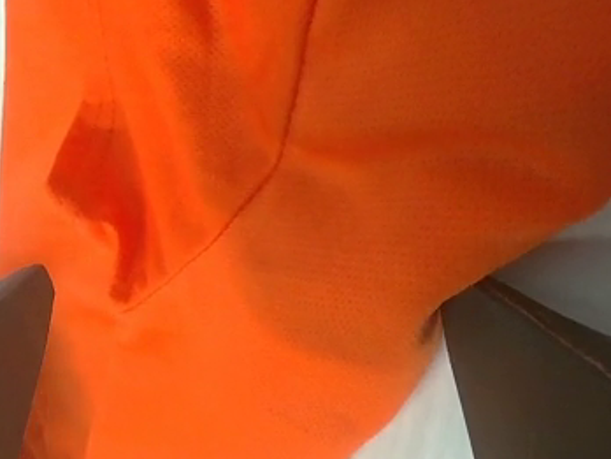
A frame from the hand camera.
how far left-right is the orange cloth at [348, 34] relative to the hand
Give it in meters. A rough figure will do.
0.02 m right
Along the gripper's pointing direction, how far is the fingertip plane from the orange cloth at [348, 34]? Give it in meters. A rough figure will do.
0.03 m
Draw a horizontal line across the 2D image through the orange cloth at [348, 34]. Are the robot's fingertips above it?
no
